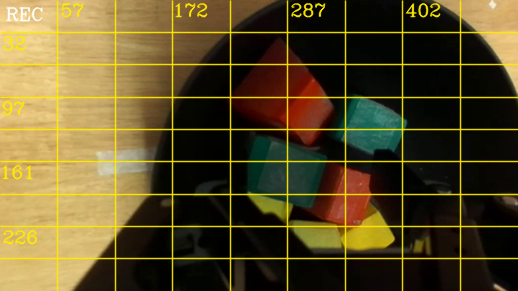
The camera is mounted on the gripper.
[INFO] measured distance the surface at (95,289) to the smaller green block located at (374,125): 14.0 cm
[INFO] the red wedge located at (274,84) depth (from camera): 16.3 cm
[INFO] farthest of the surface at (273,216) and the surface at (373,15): the surface at (373,15)
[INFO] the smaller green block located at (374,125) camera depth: 17.6 cm
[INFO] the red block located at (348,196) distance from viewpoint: 17.4 cm
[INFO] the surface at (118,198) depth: 19.8 cm
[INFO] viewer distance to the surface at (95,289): 8.0 cm
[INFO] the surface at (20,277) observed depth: 19.4 cm
